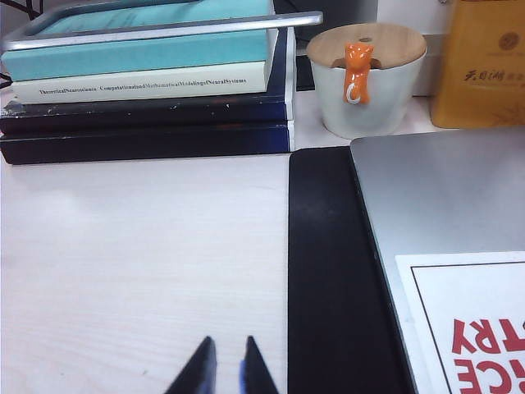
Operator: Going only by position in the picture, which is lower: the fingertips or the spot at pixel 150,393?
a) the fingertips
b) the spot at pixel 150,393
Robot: b) the spot at pixel 150,393
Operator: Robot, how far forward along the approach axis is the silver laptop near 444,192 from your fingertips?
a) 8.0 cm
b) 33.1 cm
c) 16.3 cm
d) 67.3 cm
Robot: c) 16.3 cm
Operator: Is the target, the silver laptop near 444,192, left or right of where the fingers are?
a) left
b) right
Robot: b) right
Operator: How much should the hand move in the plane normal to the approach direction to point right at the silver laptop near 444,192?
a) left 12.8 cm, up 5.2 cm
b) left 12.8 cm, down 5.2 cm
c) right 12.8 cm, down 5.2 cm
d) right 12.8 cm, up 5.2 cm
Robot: c) right 12.8 cm, down 5.2 cm
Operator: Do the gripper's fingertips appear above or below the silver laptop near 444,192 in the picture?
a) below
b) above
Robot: a) below
